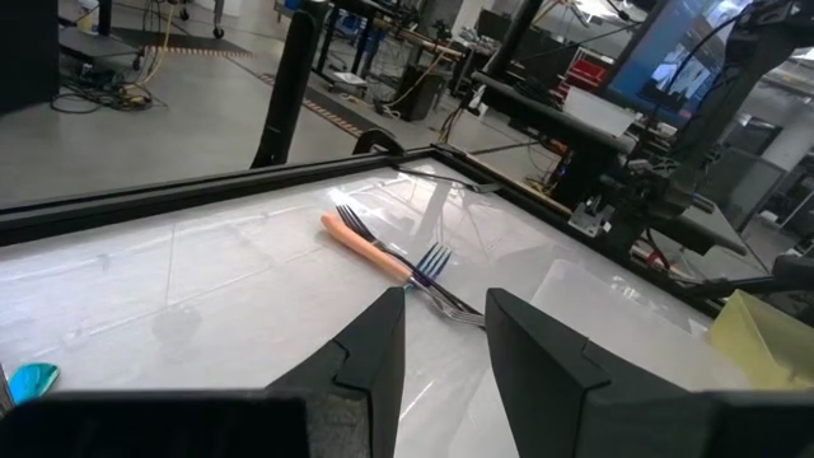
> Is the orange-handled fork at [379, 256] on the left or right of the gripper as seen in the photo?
Going by the photo, left.
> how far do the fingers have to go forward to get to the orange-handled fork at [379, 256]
Around 10.9 in forward.
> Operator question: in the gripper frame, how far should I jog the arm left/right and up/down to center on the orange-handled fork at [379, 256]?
Go 1.6 in left and 4.1 in down.
